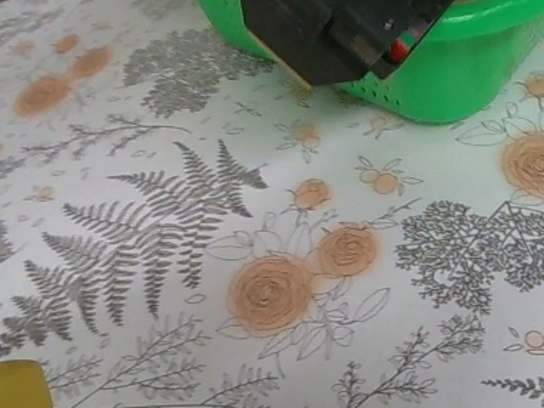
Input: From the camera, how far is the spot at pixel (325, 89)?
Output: about 0.331 metres
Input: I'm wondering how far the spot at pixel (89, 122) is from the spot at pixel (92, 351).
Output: about 0.159 metres
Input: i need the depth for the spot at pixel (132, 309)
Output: about 0.277 metres
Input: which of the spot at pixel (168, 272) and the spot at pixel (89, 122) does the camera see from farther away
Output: the spot at pixel (89, 122)
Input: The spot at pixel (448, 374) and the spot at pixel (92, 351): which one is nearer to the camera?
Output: the spot at pixel (448, 374)
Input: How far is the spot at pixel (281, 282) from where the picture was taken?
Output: about 0.264 metres
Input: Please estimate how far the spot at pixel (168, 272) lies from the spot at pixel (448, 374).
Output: about 0.142 metres
